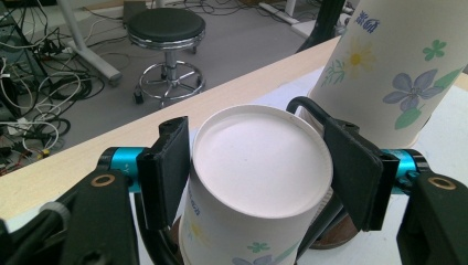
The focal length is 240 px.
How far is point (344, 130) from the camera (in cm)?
8.9
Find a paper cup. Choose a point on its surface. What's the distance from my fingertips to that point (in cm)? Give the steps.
Where the fingertips would meet: at (254, 148), depth ≈ 11.4 cm
Paper cup: at (395, 65), depth ≈ 10.9 cm
Ahead = object depth − fingertip depth = 10.9 − 11.4 = -0.5 cm
Right of the fingertips ≈ 6.5 cm
Down from the fingertips ≈ -3.8 cm
Straight-line distance = √(ahead² + right² + down²) = √((-0.5)² + 6.5² + (-3.8)²) = 7.5 cm
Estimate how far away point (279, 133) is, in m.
0.094
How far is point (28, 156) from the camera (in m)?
0.985
